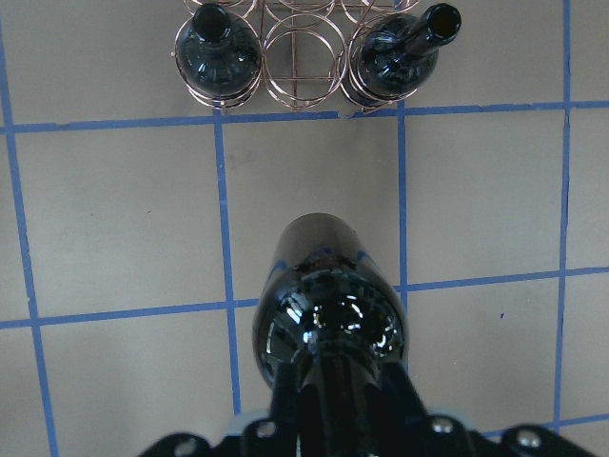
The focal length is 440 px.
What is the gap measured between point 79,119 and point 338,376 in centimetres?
50.7

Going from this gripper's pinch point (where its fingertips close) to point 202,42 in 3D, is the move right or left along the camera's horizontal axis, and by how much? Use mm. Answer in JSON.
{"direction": "left", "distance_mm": 85}

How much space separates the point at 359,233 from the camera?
59.1 centimetres

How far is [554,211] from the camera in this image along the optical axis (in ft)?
2.044

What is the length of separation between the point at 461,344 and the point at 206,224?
1.298 ft

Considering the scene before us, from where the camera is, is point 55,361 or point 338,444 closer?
point 338,444

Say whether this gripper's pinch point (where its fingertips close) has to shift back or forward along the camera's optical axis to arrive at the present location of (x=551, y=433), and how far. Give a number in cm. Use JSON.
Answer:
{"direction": "back", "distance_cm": 5.3}

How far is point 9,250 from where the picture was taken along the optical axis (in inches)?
21.17

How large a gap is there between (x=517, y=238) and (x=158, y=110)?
511mm

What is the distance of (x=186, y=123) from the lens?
1.783 ft

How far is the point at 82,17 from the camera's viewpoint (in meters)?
0.513

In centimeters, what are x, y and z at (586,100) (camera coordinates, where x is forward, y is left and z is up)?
(60.6, -38.3, 17.3)

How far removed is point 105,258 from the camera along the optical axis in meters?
0.553

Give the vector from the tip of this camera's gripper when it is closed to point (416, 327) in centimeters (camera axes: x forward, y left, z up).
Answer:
(46.1, -13.9, -8.4)

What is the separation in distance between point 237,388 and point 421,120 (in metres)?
0.437

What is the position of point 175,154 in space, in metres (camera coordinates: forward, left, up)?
(0.547, 0.167, 0.088)

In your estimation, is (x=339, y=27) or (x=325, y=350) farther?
(x=339, y=27)

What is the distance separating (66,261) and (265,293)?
0.439m

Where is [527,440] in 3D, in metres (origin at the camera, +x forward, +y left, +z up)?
(0.103, -0.051, -0.051)

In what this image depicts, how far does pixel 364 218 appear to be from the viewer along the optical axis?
1.933 feet

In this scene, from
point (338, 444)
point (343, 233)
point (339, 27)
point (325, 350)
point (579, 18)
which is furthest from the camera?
point (579, 18)

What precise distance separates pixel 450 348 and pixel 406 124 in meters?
0.324

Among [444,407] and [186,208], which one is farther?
[444,407]

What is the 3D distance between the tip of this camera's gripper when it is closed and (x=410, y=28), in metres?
0.305

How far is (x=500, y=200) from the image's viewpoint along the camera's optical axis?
2.002 feet

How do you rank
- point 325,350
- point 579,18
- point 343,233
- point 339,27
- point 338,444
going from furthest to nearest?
point 579,18 > point 339,27 > point 343,233 > point 325,350 > point 338,444

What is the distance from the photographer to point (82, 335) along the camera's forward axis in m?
0.563
